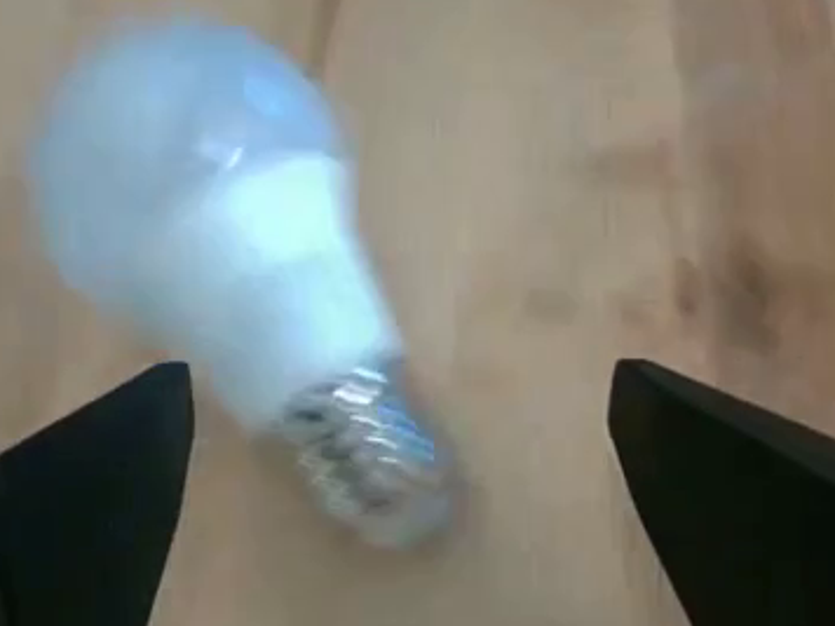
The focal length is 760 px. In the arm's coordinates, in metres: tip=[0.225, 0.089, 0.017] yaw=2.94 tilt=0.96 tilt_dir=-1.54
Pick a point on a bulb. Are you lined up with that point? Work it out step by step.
Bulb: at (277, 317)
Where the gripper would land if lowered straight down: (445, 452)
Gap right in the image: about -0.022 m
Gap up in the image: about 0.017 m
Image right, in the arm's axes = (cos(yaw), sin(yaw)) = (cos(2.94), sin(2.94)) = (-0.980, 0.200)
Image up, in the arm's axes = (-sin(yaw), cos(yaw)) = (-0.200, -0.980)
Move = gap right * image right + gap up * image up = -0.022 * (-0.980, 0.200) + 0.017 * (-0.200, -0.980) = (0.018, -0.021) m
Target = tip + move = (0.225, 0.089) + (0.018, -0.021) = (0.243, 0.068) m
Length of the move = sqrt(0.018^2 + (-0.021)^2) = 0.028 m
Lined up (within 0.02 m)? 0.028 >= 0.02, so no
